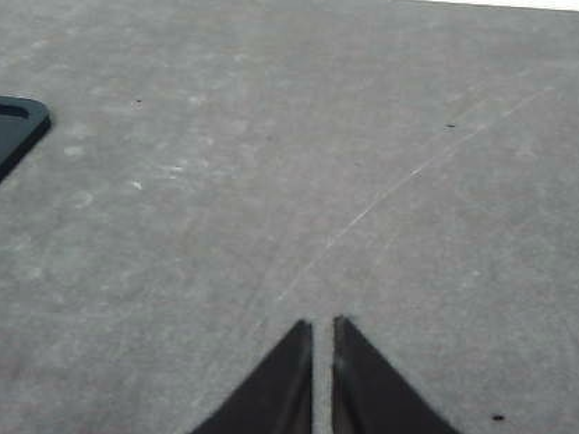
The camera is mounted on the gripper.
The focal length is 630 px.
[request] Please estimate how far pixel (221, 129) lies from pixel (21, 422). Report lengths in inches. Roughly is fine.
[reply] 9 inches
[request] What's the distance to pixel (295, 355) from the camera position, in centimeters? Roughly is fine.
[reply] 11 centimeters
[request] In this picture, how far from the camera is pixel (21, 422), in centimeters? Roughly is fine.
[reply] 25 centimeters
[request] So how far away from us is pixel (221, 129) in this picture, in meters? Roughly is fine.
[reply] 0.43 meters
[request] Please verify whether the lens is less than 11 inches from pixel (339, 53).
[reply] no
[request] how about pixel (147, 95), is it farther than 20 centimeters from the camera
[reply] yes
